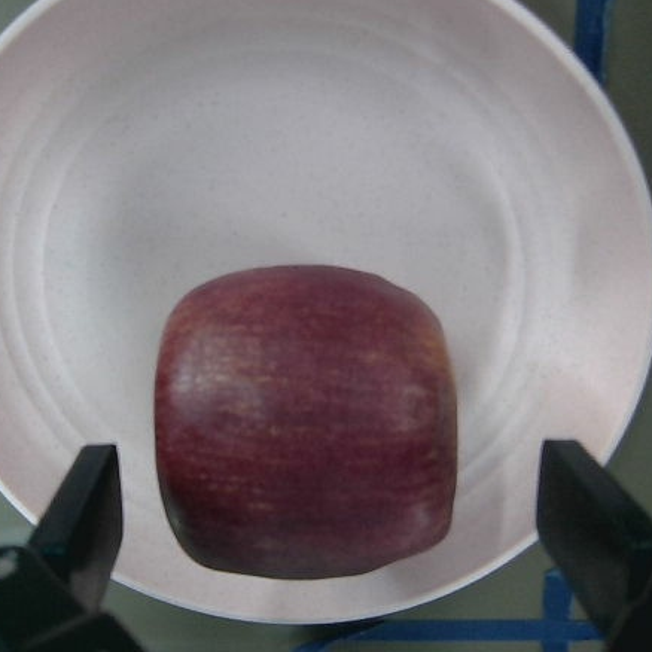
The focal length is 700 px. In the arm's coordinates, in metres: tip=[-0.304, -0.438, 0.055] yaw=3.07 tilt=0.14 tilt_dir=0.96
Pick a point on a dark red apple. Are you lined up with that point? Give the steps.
Dark red apple: pixel (305, 398)
Going straight down, the gripper lands at: (327, 461)
Gap right in the picture ≈ -0.004 m
Gap up in the picture ≈ 0.023 m
Picture right, in the arm's axes = (cos(yaw), sin(yaw)) = (cos(3.07), sin(3.07)) = (-0.997, 0.072)
Picture up, in the arm's axes = (-sin(yaw), cos(yaw)) = (-0.072, -0.997)
Move = gap right × picture right + gap up × picture up = -0.004 × (-0.997, 0.072) + 0.023 × (-0.072, -0.997) = (0.002, -0.023) m
Target = tip + move = (-0.304, -0.438) + (0.002, -0.023) = (-0.302, -0.461) m
Distance to move = √(0.002² + (-0.023)²) = 0.023 m
Lined up (within 0.02 m)? 0.023 ≥ 0.02, so no
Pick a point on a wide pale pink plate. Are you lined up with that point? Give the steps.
Wide pale pink plate: pixel (207, 109)
Going straight down, the gripper lands at: (327, 461)
Gap right in the picture ≈ -0.033 m
Gap up in the picture ≈ 0.075 m
Picture right, in the arm's axes = (cos(yaw), sin(yaw)) = (cos(3.07), sin(3.07)) = (-0.997, 0.072)
Picture up, in the arm's axes = (-sin(yaw), cos(yaw)) = (-0.072, -0.997)
Move = gap right × picture right + gap up × picture up = -0.033 × (-0.997, 0.072) + 0.075 × (-0.072, -0.997) = (0.028, -0.077) m
Target = tip + move = (-0.304, -0.438) + (0.028, -0.077) = (-0.276, -0.515) m
Distance to move = √(0.028² + (-0.077)²) = 0.082 m
Lined up (within 0.02 m)? 0.082 ≥ 0.02, so no
